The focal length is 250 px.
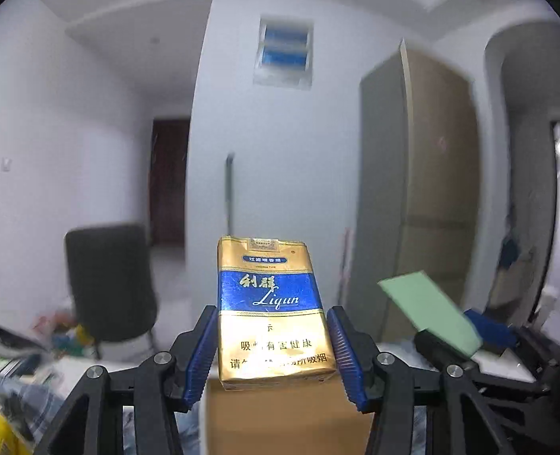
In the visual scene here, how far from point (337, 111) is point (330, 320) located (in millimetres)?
1417

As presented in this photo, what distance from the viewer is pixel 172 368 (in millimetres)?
71

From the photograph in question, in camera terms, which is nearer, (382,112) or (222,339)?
(222,339)

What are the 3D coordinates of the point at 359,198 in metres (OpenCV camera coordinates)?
(0.459, -0.171, 1.350)

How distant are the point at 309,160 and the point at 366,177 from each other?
32.8cm

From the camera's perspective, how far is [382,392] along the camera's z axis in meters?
0.063

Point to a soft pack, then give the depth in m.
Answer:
[272,313], 0.114 m

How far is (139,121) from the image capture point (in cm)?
298.8

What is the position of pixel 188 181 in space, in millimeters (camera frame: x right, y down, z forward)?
(-485, -249, 1223)

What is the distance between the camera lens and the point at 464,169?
0.906 meters

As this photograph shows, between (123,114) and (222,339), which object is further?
(123,114)

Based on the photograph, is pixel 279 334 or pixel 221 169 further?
pixel 221 169

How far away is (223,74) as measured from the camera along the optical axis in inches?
45.56

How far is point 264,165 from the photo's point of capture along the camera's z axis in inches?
50.39

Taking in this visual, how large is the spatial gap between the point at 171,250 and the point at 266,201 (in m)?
3.036

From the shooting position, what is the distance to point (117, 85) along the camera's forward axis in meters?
2.063

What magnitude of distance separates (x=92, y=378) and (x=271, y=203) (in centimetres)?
127.4

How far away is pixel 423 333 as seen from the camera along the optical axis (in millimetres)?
135
